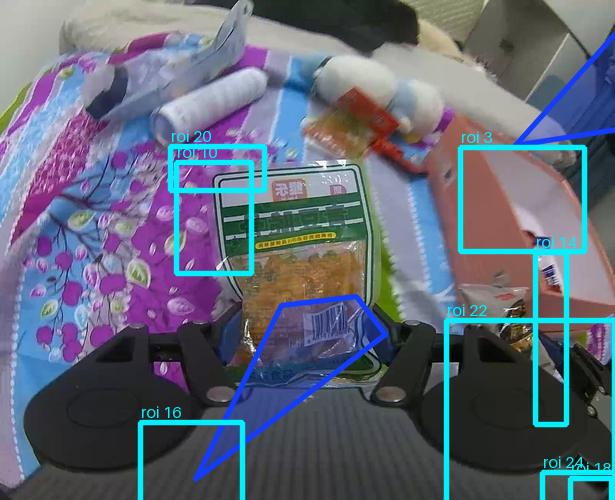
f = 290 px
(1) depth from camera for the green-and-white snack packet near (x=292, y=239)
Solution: roughly 15.7 cm
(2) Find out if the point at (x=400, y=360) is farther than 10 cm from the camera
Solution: no
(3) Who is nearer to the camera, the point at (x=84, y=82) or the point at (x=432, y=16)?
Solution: the point at (x=84, y=82)
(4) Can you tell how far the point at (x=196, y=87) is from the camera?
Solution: roughly 33.5 cm
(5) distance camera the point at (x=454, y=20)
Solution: roughly 133.6 cm
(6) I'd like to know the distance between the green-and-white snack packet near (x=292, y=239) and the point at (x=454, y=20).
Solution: roughly 217.2 cm
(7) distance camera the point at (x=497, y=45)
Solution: roughly 145.0 cm
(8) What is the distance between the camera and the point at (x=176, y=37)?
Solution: roughly 41.8 cm
